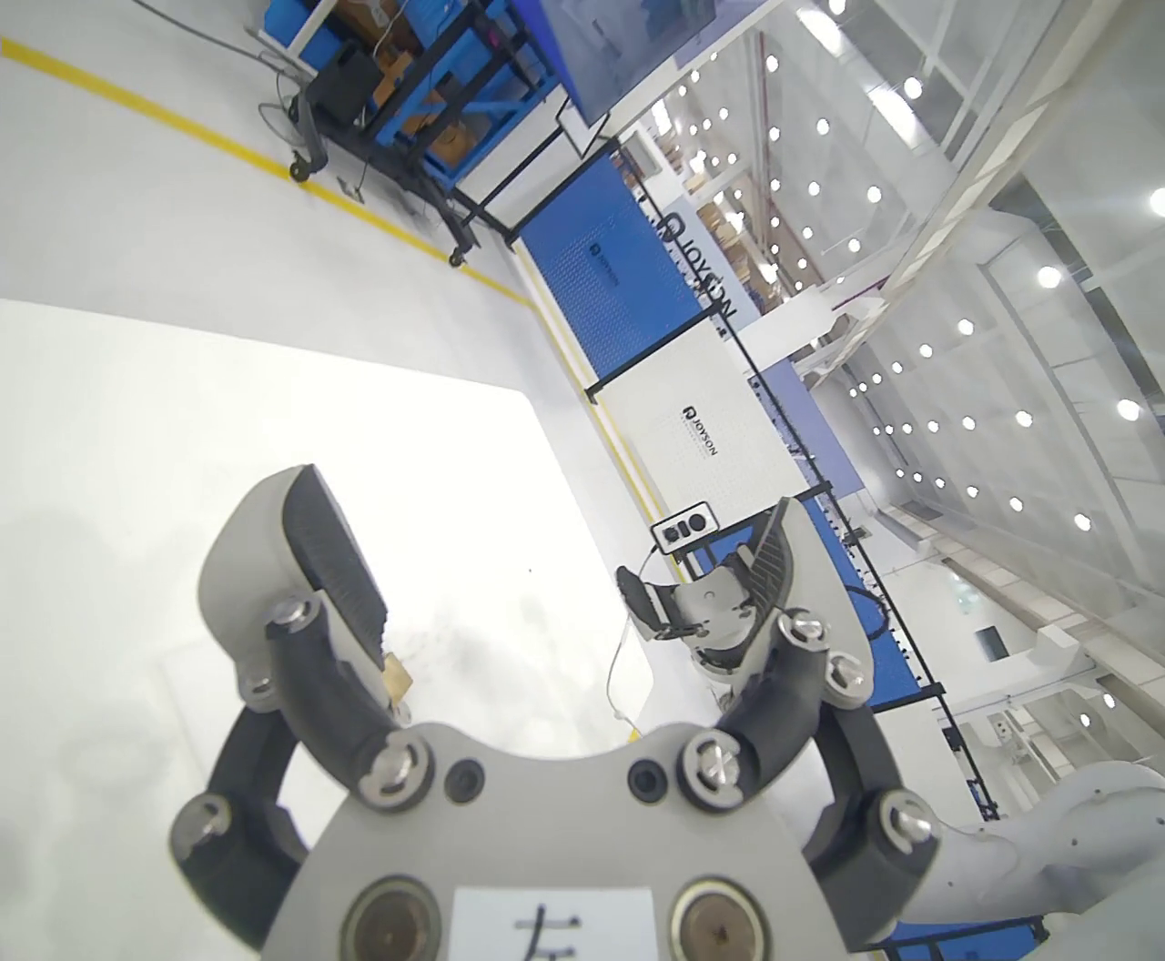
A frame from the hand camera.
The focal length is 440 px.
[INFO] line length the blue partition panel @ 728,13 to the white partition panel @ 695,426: 250.5cm.
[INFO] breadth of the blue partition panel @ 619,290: 85.8cm.
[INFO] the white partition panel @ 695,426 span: 131.7cm.
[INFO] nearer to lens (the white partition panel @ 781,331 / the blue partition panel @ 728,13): The blue partition panel.
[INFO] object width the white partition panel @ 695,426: 90.6cm.
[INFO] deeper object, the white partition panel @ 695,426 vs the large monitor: The white partition panel.
